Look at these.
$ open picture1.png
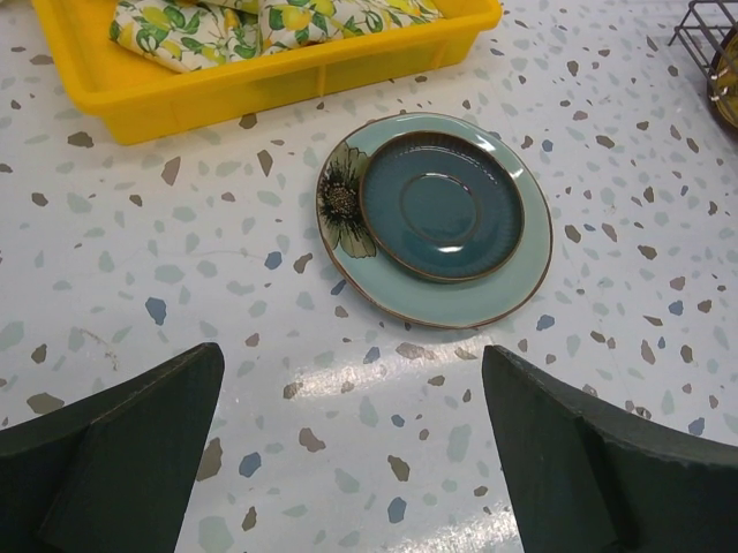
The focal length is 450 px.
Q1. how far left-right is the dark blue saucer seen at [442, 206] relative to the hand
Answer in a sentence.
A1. Measured left/right from the fingertips, the dark blue saucer seen at [442, 206] sits 2.5 inches to the right.

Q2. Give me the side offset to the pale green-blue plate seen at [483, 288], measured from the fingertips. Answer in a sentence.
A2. Centering the tool tip on the pale green-blue plate seen at [483, 288] calls for a sideways translation of 3.6 inches to the right.

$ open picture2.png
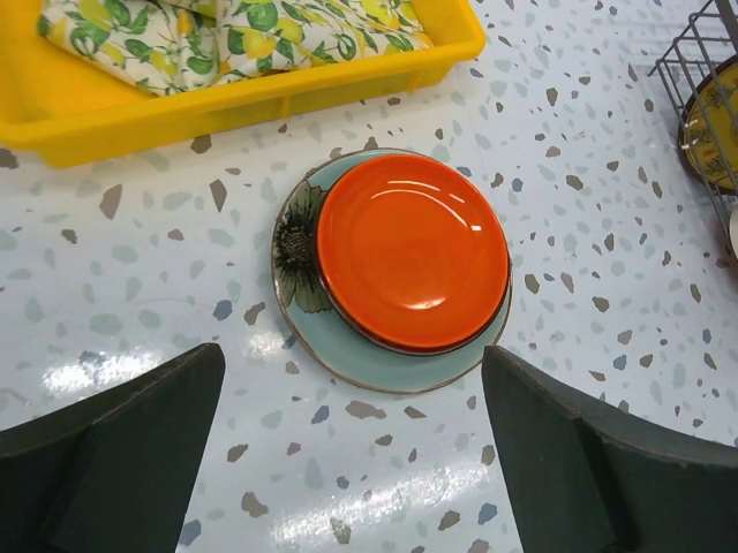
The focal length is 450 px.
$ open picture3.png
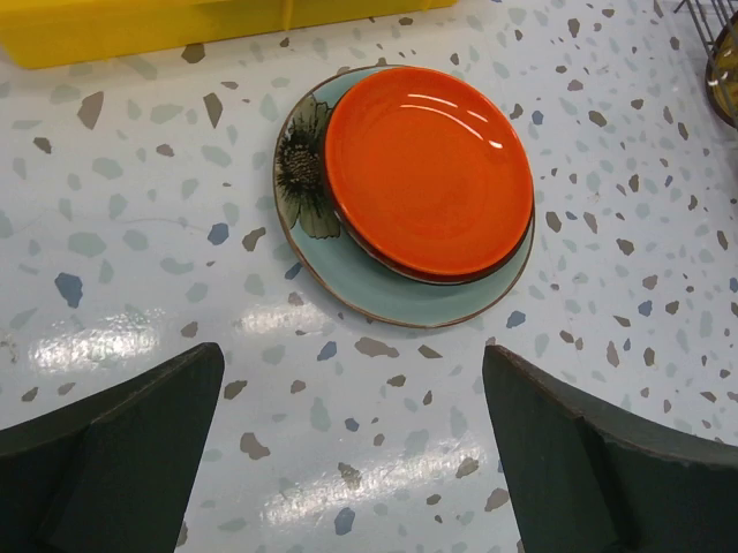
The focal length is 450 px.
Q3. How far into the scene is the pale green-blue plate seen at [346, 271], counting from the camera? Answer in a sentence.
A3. The distance between the lens and the pale green-blue plate seen at [346, 271] is 11.5 inches.

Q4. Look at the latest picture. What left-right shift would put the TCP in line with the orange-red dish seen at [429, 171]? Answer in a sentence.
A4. Laterally, the orange-red dish seen at [429, 171] lies away from the gripper tips by 1.8 inches to the right.

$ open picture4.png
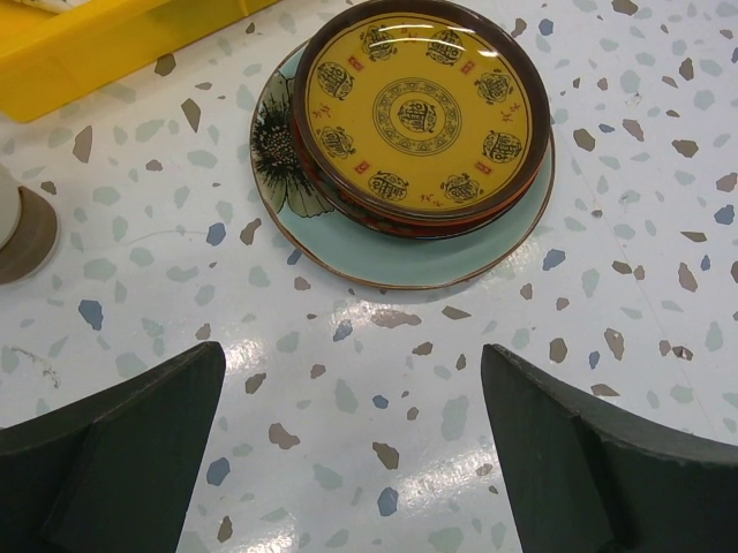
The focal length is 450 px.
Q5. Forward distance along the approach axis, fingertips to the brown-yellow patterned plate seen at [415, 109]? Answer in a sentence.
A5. Measured along the approach axis, the fingertips are short of the brown-yellow patterned plate seen at [415, 109] by 7.0 inches.

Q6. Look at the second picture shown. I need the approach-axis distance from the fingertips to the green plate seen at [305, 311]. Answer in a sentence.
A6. The fingertips would draw level with the green plate seen at [305, 311] after a forward move of 4.7 inches.

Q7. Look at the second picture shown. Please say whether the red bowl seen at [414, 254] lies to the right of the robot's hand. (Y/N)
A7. Y

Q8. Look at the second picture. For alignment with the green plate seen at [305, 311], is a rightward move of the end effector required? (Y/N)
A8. N

